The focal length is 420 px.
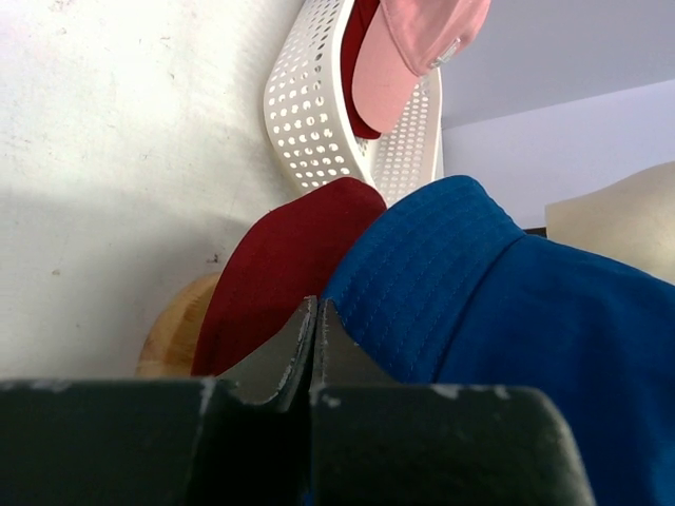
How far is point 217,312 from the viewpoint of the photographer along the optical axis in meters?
0.147

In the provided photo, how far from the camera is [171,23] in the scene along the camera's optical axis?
0.271m

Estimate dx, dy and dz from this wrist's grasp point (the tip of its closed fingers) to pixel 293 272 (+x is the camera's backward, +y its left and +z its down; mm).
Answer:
(-17, 12, -11)

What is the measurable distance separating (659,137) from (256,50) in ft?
2.755

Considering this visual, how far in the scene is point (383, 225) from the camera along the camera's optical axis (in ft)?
0.513

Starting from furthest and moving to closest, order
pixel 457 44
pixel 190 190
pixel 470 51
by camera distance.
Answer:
1. pixel 470 51
2. pixel 457 44
3. pixel 190 190

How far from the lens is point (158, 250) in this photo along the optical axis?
249mm

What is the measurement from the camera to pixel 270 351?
0.094m

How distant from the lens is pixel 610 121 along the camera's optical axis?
848 mm

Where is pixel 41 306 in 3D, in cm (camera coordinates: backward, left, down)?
(-19.0, 13.6, 2.2)

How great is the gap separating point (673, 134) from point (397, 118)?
0.653 meters

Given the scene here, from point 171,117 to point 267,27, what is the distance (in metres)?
0.160

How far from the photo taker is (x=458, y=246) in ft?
0.529

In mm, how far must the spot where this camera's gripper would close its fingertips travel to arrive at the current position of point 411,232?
44

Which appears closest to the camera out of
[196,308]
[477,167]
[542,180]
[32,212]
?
[32,212]

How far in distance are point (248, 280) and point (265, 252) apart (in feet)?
0.049

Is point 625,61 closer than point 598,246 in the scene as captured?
No

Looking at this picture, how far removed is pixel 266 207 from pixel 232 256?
0.195 meters

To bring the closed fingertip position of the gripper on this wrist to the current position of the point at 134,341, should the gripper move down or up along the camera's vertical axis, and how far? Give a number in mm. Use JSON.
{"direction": "down", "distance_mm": 29}

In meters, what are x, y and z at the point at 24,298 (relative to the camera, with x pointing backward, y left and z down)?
(-0.184, 0.139, 0.018)

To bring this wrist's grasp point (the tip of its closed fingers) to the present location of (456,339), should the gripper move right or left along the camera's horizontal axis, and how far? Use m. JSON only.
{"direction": "right", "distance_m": 0.046}

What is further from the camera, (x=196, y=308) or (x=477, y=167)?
(x=477, y=167)

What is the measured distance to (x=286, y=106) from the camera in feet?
1.059

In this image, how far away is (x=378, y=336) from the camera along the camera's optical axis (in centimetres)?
13.8

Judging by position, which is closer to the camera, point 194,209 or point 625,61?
point 194,209

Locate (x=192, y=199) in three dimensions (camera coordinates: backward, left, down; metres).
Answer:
(-0.277, 0.095, -0.039)

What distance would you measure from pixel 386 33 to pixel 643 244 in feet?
1.287
